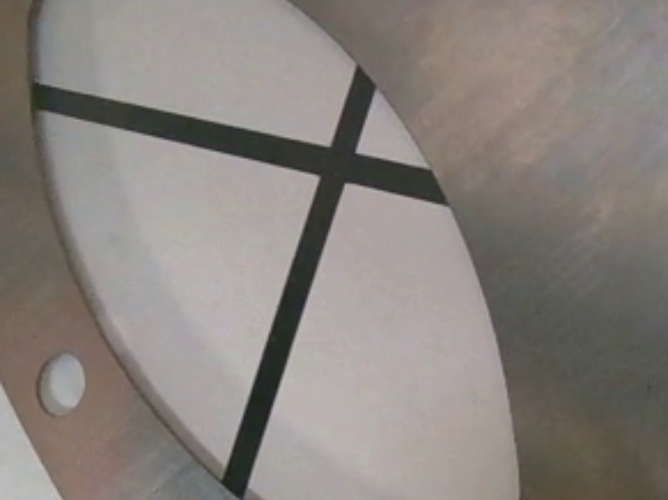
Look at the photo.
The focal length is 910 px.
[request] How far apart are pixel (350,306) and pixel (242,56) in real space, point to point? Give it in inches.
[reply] approximately 1.6 inches
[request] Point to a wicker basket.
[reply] The camera can't see the wicker basket from here.
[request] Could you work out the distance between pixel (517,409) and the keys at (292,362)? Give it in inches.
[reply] This photo doesn't show any keys.
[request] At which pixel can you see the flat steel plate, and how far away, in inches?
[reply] (637,219), 3.9 inches
